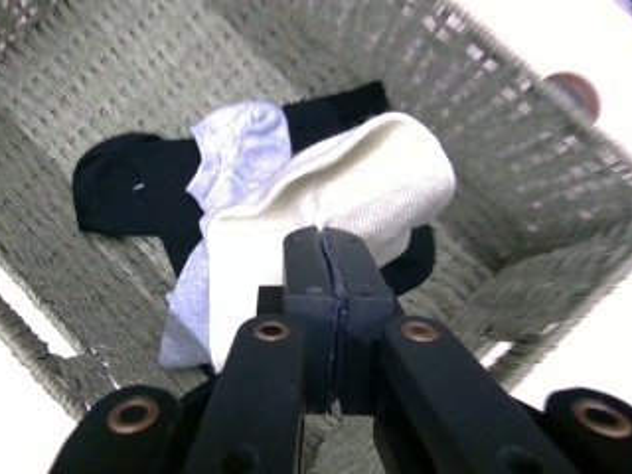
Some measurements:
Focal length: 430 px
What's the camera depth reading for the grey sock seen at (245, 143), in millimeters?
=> 288
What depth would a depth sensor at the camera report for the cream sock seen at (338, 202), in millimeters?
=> 161
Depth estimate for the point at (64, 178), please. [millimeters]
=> 300
